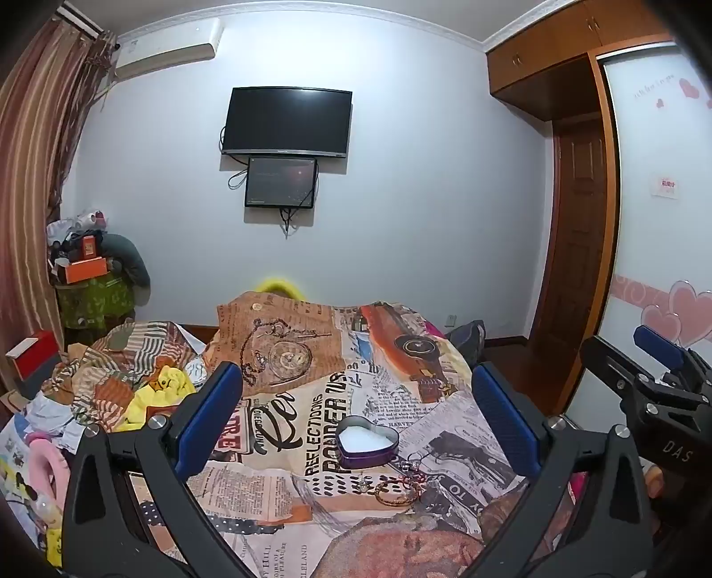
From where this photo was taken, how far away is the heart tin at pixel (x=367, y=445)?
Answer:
367 millimetres.
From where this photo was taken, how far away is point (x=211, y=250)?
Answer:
1478 millimetres.
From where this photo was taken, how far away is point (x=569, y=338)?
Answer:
1588 millimetres.
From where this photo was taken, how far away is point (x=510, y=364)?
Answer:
1827 millimetres.
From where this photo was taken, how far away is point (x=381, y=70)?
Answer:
1382 millimetres.
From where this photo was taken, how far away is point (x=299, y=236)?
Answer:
1576 millimetres.
